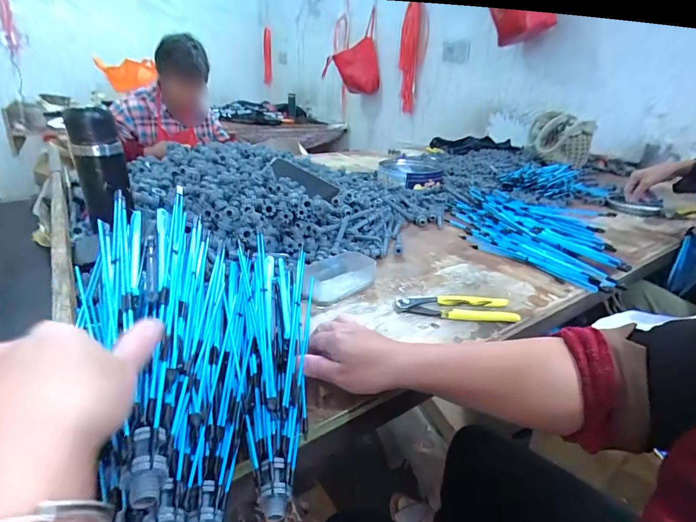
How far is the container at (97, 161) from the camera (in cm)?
57.3
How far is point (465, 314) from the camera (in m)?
0.52
